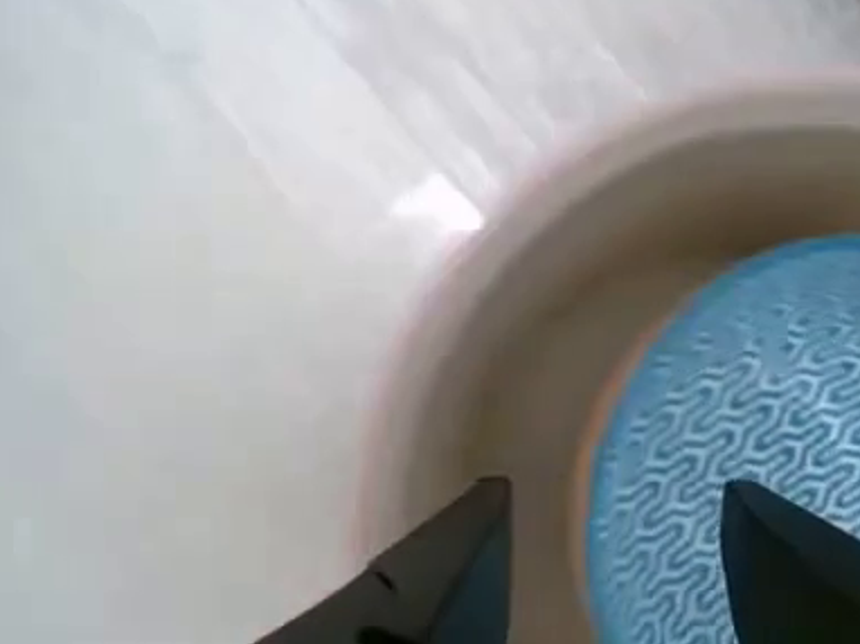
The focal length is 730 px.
In the wrist camera, up or down from the end effector centerline, how far is the grey-beige bowl located at (804, 170)? Use a full sentence. -> In the end effector frame, the vertical misalignment between the approach axis and the grey-beige bowl located at (804, 170) is 43 millimeters up.
What's the distance from my viewpoint to the grey-beige bowl located at (804, 170)? Use a full sentence. -> The z-distance from the camera to the grey-beige bowl located at (804, 170) is 168 millimeters.
Operator check: the grey-beige bowl located at (804, 170) left or right of TCP? Use a full sentence. -> Relative to the end effector, the grey-beige bowl located at (804, 170) falls on the right.
